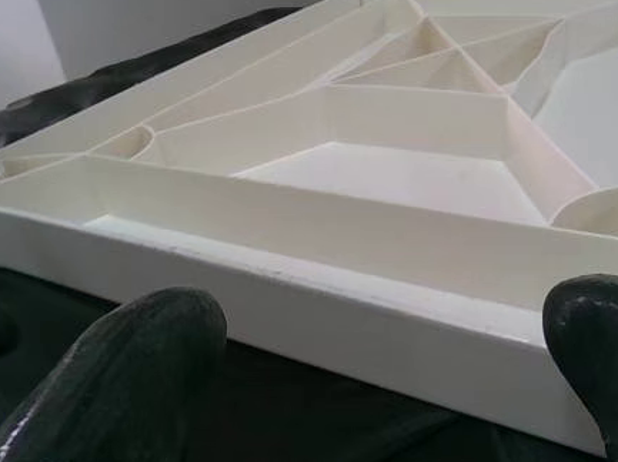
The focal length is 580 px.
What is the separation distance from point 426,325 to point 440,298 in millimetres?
40

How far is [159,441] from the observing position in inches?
2.91

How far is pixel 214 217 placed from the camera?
0.671 ft

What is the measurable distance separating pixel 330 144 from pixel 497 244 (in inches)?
5.64

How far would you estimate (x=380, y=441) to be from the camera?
14.2cm

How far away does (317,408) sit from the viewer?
6.03 inches

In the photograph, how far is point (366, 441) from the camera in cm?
14.3

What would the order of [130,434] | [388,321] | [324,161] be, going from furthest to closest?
1. [324,161]
2. [388,321]
3. [130,434]

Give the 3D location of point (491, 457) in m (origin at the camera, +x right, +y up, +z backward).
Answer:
(0.043, -0.054, -0.134)

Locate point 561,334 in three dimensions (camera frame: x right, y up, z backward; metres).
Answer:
(0.041, -0.017, -0.092)

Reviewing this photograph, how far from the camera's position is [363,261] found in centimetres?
17.8

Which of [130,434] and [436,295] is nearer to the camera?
[130,434]

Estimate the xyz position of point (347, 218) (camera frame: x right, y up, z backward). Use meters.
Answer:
(0.012, 0.004, -0.174)

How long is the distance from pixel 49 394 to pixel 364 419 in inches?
3.89

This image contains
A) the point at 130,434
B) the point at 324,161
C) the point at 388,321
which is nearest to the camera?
the point at 130,434

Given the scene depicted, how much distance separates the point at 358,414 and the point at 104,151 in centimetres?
16.6

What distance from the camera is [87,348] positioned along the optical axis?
73 millimetres

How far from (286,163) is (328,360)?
0.438ft

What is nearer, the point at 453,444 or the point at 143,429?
the point at 143,429

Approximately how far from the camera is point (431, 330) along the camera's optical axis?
0.13 metres

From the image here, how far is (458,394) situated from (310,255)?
69 mm

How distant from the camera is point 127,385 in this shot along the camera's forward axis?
0.07 m

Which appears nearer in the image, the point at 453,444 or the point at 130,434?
the point at 130,434
